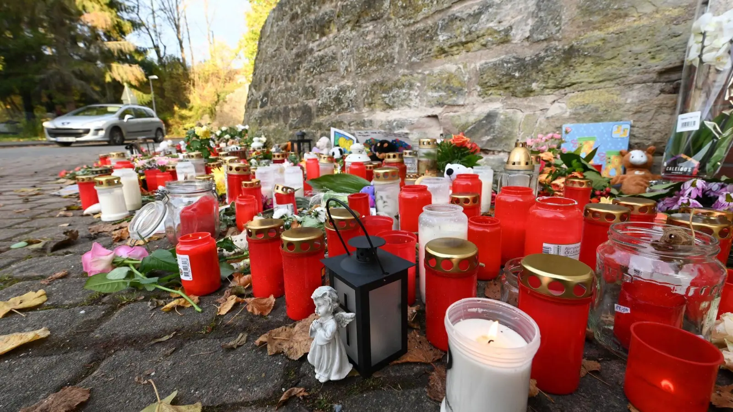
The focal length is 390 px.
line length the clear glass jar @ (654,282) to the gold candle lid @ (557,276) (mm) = 131
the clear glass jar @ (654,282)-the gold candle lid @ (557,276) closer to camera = gold candle lid
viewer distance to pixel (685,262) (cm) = 35.8
